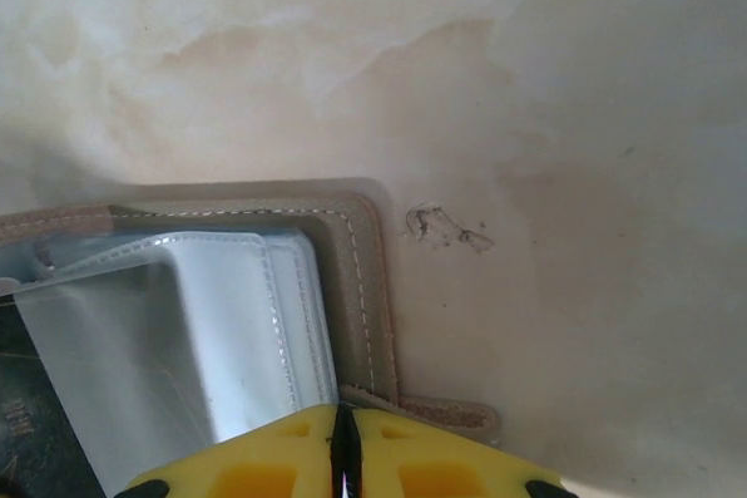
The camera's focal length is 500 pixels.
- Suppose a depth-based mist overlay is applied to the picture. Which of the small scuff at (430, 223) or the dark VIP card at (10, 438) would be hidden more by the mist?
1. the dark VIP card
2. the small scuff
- 1
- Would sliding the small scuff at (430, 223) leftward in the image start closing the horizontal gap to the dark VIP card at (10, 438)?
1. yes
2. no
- 1
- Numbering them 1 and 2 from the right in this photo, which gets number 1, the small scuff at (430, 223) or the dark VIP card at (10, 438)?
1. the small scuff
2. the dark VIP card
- 1
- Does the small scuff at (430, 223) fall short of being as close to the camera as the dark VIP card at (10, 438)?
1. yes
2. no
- 2
